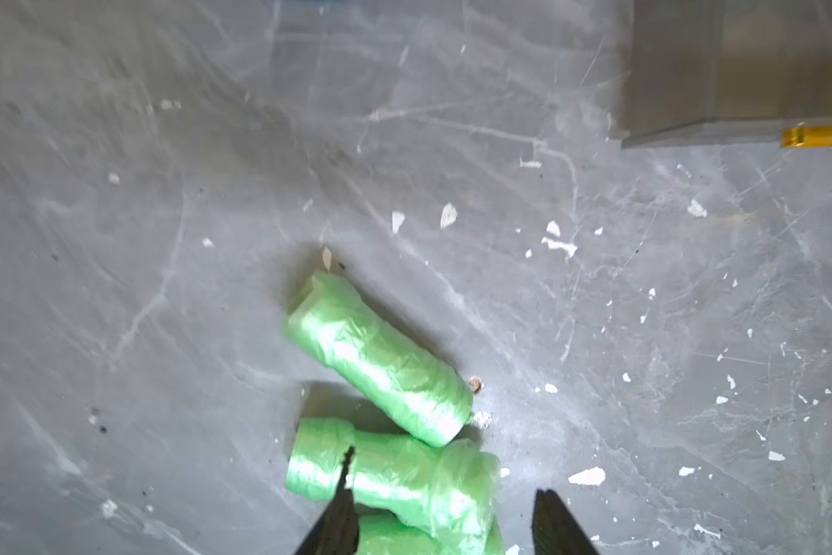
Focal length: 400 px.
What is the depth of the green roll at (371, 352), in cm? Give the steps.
Real span: about 10.6 cm
Edges: (300, 296), (463, 425)
Span in the image = sqrt((463 - 300)^2 + (425 - 296)^2) = 208 px
Depth = focal length * real span / span in the image = 400 * 10.6 / 208 = 20.4 cm
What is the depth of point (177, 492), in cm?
21.8
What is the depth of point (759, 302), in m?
0.28
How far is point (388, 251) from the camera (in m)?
0.23
